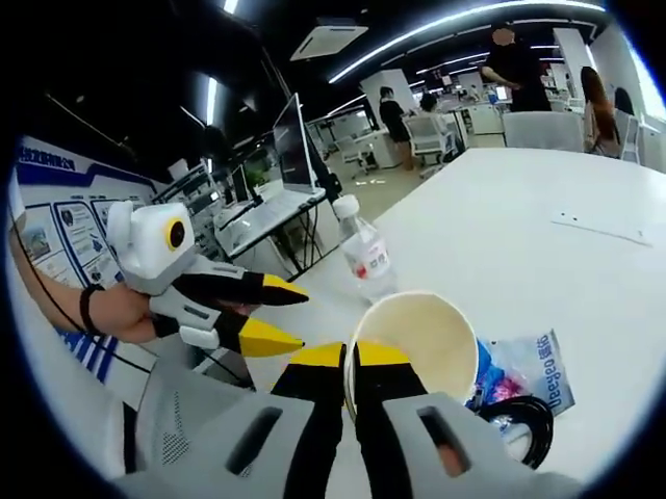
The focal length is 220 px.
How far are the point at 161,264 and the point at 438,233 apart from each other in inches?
18.42

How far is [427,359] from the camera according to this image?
114 millimetres

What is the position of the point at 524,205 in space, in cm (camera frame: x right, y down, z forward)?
(41.9, -8.7, 37.3)

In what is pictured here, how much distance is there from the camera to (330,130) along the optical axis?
4.777m

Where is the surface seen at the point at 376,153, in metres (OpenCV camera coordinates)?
(0.662, -1.817, 4.157)

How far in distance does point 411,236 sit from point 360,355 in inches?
16.47

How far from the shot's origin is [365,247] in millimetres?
282

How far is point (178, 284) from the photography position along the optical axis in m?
0.156

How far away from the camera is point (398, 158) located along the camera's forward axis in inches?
149.76

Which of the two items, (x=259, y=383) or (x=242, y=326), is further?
(x=259, y=383)

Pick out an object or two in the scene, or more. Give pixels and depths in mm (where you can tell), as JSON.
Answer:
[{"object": "cup", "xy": [428, 338], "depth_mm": 115}, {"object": "packet", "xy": [532, 379]}, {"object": "bottle", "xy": [364, 253], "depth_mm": 284}]

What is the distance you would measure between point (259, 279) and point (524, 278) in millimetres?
358

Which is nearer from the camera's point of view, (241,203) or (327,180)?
(327,180)

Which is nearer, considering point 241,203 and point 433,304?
point 433,304

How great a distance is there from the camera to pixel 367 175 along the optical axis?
14.474 ft

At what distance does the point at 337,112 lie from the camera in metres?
4.645

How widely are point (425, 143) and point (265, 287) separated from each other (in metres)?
2.950

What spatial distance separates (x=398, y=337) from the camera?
116 millimetres
